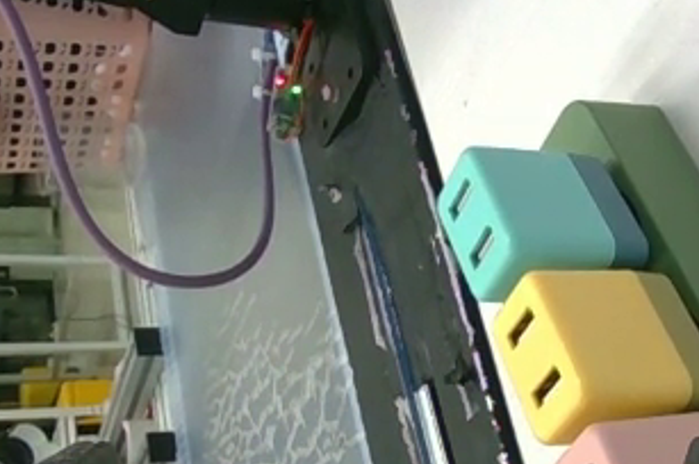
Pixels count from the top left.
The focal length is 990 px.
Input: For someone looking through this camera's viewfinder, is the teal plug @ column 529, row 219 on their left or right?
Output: Right
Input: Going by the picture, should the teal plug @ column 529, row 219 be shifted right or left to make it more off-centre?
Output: Right
